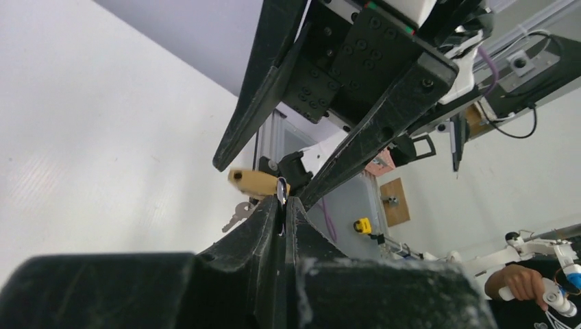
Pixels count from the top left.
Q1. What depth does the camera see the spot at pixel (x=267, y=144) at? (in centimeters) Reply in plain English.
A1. The spot at pixel (x=267, y=144) has a depth from the camera of 80.2 cm.

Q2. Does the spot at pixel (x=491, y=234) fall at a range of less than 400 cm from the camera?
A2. yes

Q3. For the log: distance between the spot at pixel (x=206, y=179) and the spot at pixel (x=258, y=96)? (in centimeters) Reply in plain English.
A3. Measured point to point, the spot at pixel (x=206, y=179) and the spot at pixel (x=258, y=96) are 46.3 cm apart.

